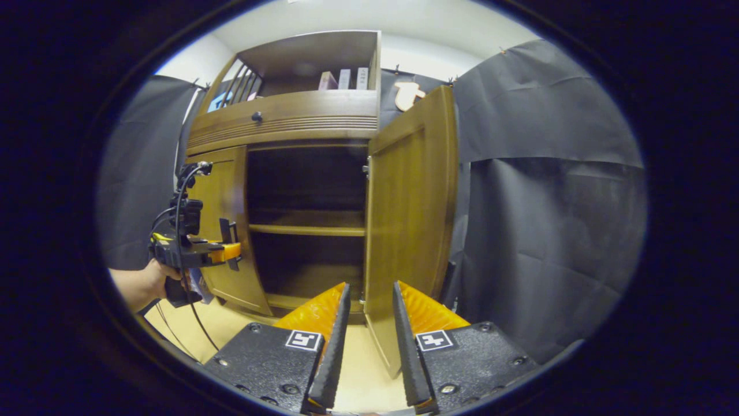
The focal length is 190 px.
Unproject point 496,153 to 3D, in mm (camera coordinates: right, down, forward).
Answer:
(520, -275, 604)

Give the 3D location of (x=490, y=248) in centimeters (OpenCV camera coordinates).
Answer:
(54.2, 18.4, 69.9)

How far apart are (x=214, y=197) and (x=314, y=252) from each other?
50.4cm

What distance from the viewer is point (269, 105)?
31.6 centimetres

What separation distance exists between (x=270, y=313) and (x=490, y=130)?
1136 millimetres

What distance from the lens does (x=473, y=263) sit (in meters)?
0.854

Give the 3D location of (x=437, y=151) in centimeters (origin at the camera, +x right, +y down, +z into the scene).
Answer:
(5.1, -5.2, 12.7)

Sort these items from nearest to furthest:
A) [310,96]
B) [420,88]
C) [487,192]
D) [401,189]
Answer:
[401,189] < [310,96] < [487,192] < [420,88]

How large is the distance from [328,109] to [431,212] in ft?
1.141

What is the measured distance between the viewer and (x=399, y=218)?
0.706 feet

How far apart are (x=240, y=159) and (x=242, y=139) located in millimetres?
53

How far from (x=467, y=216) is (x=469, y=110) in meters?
0.691

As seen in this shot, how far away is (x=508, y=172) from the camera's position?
0.554 metres

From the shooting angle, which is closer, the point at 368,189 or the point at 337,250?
the point at 368,189

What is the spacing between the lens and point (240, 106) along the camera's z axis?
303 millimetres

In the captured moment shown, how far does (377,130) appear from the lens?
0.352m

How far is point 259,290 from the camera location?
38.2cm

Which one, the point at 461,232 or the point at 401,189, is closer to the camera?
the point at 401,189

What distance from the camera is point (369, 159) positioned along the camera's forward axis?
0.354m

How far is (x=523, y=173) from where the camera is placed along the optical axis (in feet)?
1.591

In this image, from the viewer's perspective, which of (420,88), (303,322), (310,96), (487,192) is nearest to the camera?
(303,322)

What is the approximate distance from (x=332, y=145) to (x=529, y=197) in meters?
0.654

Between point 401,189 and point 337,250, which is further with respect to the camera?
point 337,250
